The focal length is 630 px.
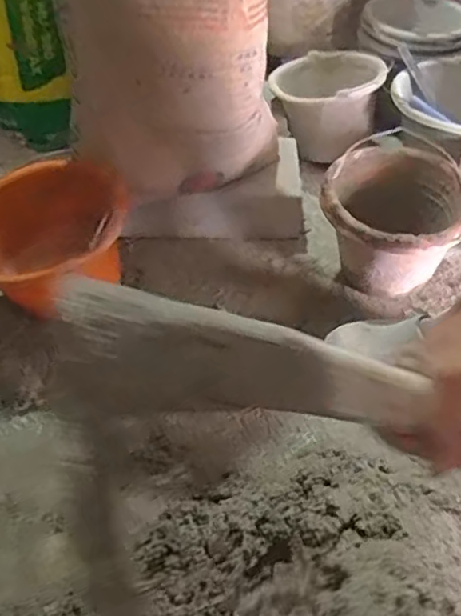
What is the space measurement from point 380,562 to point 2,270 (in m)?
0.783

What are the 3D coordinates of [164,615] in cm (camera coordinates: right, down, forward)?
(-6.4, 30.8, 62.7)

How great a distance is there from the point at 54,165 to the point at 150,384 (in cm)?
81.4

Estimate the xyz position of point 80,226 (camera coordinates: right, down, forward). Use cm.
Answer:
(-25.2, -13.7, 114.5)

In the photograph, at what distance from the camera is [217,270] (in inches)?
44.99

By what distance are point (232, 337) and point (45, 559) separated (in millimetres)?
573

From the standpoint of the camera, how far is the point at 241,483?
785mm

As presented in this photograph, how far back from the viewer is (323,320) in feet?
3.420

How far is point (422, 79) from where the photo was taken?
1294 mm

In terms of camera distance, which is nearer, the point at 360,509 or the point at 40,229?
the point at 360,509

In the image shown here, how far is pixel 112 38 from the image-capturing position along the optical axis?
0.918 meters

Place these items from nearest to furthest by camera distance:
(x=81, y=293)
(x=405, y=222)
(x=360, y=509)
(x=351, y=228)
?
(x=81, y=293)
(x=360, y=509)
(x=351, y=228)
(x=405, y=222)

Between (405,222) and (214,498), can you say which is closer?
(214,498)

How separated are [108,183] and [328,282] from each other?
0.410 metres

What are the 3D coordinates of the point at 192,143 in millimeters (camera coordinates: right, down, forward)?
(-51, -246, 993)

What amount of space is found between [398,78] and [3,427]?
0.977 m

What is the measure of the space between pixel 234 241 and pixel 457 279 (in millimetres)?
415

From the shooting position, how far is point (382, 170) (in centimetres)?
109.5

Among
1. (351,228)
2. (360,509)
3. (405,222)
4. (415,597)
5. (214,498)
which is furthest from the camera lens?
(405,222)

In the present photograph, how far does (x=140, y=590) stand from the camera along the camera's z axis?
2.191 ft

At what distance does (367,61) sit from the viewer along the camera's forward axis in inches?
53.54

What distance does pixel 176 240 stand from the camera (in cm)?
118.2
